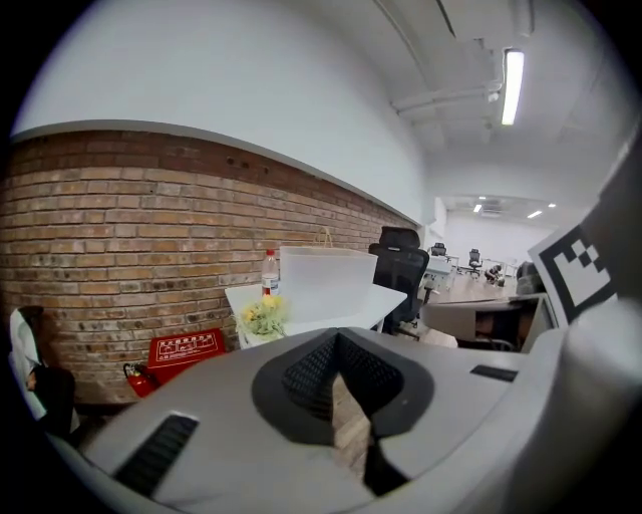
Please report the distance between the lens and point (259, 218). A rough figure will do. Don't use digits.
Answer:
Seventy-two centimetres.
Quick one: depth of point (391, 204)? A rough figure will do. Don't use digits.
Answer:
One hundred forty-seven centimetres.
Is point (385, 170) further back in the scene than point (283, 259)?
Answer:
Yes.
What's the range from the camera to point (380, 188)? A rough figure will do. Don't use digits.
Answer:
One hundred twenty-five centimetres.
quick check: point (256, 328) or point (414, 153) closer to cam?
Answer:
Point (256, 328).
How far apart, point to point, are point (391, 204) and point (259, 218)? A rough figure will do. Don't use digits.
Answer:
One hundred twenty-nine centimetres.
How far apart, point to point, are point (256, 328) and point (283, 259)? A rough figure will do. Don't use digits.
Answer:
Twenty-two centimetres.
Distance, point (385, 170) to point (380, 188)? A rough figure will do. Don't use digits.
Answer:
Twenty-two centimetres.
